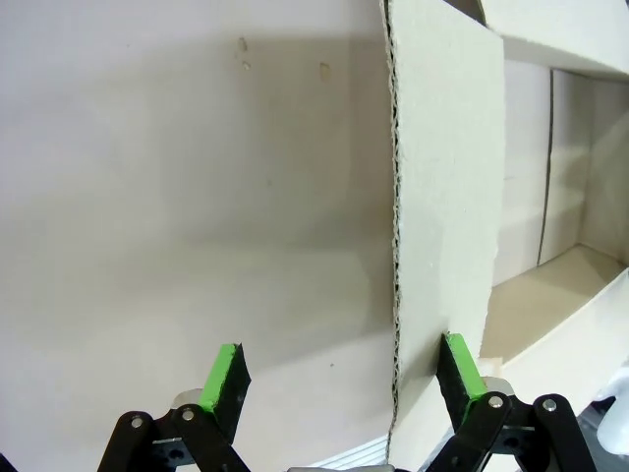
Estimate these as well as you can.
Find the distance between the point at (273, 147) and the point at (325, 325). Report lengths in inches.
around 6.2 inches

Figure out whether the point at (273, 147) or the point at (583, 375) is nearer the camera.
the point at (273, 147)

The point at (283, 74) — depth (inches)?
around 8.5 inches

Determine whether the point at (325, 325) is located at a distance greater than 5 inches from the camera. Write 1 for yes and 0 for no.
1

For my depth test, please say which of the point at (452, 209) and the point at (519, 135) is the farther object.
the point at (519, 135)

What's the depth of the point at (572, 28) in this frame (inches)?
around 7.0 inches

Length of the straight line joining the point at (452, 209) and the point at (519, 135) (inches)?
around 10.3 inches

